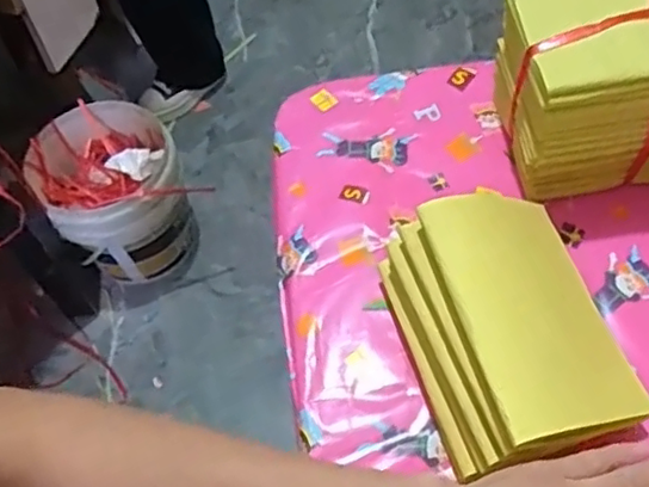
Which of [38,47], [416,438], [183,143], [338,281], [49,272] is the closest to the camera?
[416,438]

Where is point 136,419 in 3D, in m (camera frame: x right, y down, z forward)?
(-0.088, 0.083, 0.347)

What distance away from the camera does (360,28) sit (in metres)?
1.661

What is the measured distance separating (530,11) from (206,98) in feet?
4.014

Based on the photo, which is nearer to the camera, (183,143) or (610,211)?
(610,211)

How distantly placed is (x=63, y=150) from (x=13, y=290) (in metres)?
0.273

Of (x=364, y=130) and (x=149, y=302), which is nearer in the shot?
(x=364, y=130)

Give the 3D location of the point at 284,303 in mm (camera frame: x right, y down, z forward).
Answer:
(-30, 45, 541)

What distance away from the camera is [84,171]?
1305 mm

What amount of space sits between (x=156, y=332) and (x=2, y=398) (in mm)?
1061

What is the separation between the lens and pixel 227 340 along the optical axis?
4.499ft

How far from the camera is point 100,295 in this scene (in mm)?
1388

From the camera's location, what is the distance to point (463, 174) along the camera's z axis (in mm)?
576

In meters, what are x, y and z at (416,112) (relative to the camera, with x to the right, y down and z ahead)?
(0.080, -0.113, 0.608)

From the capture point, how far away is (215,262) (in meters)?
1.411

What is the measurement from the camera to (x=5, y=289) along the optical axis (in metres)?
1.344

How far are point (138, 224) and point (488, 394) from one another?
3.002 ft

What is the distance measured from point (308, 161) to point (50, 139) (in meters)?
0.839

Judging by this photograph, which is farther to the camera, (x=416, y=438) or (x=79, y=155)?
(x=79, y=155)

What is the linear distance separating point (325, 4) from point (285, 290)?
1.346m

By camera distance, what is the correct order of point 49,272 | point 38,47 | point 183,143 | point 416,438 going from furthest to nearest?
point 183,143 → point 49,272 → point 38,47 → point 416,438

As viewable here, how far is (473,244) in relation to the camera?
45.6cm

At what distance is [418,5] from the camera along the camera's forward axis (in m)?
1.721
